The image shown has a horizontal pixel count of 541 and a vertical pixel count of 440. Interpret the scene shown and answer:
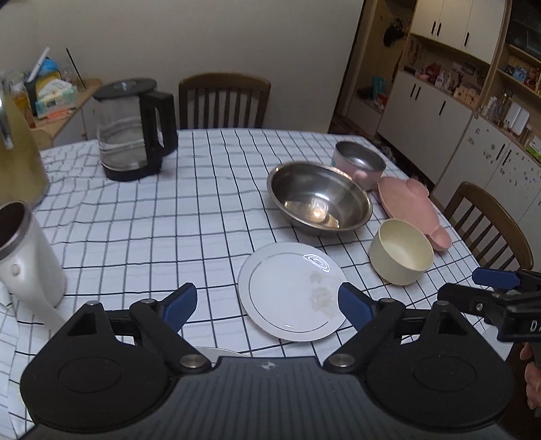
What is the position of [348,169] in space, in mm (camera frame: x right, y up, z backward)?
(164, 114, -492)

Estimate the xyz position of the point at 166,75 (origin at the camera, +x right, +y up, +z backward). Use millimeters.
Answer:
(-476, 704, -965)

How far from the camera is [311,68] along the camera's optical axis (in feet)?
3.77

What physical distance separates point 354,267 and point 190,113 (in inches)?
42.95

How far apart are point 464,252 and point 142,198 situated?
0.70 m

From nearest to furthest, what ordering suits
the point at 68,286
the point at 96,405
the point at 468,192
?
1. the point at 96,405
2. the point at 68,286
3. the point at 468,192

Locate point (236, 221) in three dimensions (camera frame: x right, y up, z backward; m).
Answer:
(-0.051, 0.006, -0.414)

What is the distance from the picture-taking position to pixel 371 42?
2276 mm

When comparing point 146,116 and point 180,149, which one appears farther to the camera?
point 180,149

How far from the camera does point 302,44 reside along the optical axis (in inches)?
40.78

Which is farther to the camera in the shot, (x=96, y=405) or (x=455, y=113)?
(x=455, y=113)

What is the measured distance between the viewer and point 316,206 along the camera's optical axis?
47.7 centimetres

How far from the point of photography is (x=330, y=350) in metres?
0.28

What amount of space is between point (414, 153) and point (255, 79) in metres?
1.81

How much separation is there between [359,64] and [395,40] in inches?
23.65

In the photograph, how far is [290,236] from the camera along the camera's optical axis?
41.3 cm

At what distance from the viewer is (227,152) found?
56.3cm

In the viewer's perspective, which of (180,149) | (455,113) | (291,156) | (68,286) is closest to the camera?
(68,286)

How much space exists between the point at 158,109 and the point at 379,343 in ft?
1.38

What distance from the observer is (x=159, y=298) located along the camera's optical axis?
0.29m

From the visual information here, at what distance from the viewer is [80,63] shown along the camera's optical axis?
29.00 inches

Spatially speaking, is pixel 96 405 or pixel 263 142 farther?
pixel 263 142

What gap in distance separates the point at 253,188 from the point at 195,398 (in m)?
0.45
